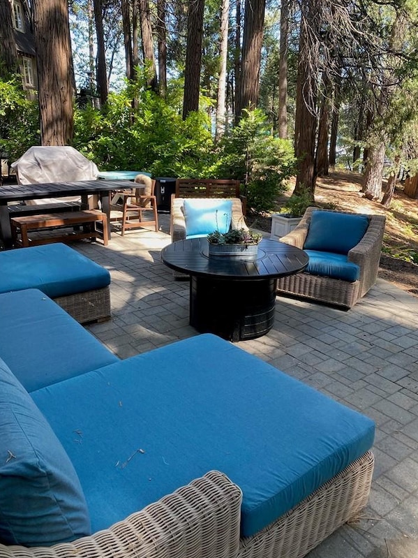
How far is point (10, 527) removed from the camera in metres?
0.95

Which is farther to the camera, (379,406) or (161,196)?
(161,196)

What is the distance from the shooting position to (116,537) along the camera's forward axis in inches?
41.9

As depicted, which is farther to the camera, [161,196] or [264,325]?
[161,196]

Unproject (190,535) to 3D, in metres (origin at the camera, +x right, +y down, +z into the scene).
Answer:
(-0.05, 0.69, 1.16)

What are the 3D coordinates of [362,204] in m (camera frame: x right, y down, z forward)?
(4.10, -1.99, 11.37)

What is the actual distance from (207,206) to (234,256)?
1.60 meters

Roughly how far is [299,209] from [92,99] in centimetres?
1242

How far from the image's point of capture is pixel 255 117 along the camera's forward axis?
23.7 feet

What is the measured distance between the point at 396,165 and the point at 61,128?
299 inches

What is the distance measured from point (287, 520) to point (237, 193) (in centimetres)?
556

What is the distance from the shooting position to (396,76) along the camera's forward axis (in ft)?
23.4

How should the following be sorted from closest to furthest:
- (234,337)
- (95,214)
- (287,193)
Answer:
(234,337), (95,214), (287,193)

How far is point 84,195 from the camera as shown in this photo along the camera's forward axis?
660cm

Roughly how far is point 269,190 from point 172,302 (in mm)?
4130

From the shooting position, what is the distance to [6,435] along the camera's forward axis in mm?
990

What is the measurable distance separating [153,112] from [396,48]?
4.95 meters

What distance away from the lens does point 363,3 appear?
721 centimetres

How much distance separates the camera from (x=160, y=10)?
535 inches

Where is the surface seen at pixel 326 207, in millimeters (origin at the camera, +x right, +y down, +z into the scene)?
(2065, -1268, 7504)

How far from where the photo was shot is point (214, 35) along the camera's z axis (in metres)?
21.8

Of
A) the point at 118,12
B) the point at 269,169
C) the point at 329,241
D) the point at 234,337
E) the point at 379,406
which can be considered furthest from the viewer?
the point at 118,12

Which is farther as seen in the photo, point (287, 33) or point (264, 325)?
point (287, 33)
